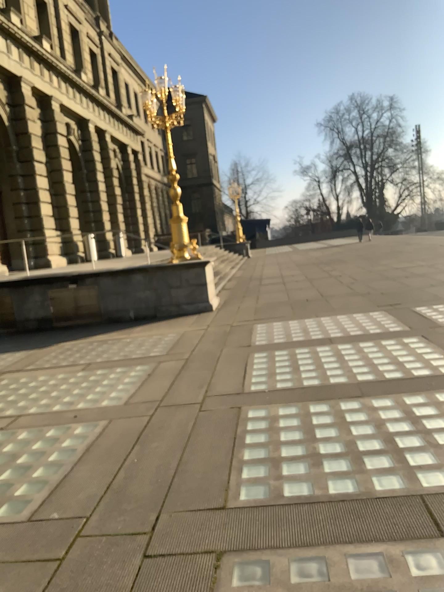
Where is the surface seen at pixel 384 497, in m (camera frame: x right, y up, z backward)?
(0.92, -1.18, -2.82)

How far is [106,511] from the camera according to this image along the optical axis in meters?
3.02

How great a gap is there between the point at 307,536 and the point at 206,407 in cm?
211

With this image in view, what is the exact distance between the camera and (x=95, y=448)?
3951 mm

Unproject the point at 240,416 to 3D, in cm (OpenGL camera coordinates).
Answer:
(17, -109, -426)

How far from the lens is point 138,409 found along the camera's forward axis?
4719mm

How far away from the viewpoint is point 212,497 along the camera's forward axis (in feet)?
9.98

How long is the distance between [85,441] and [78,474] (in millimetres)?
576

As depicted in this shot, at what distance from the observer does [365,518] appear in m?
2.65

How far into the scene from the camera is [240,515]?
110 inches

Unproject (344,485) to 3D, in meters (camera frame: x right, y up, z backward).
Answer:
(0.74, -1.18, -3.00)

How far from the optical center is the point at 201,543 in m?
2.59

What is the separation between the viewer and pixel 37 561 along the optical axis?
8.53 ft

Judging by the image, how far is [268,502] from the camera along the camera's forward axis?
2.91 meters
